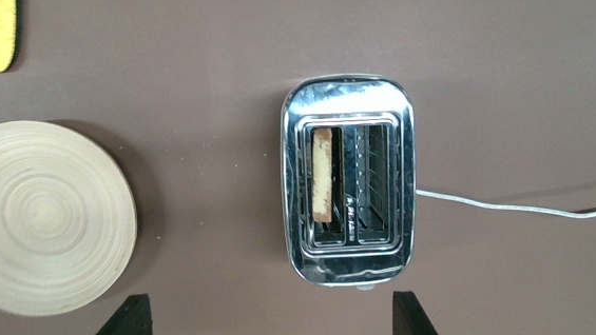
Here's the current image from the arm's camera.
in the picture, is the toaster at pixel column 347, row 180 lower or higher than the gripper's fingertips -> Higher.
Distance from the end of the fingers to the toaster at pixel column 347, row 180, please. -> 0.321 metres.
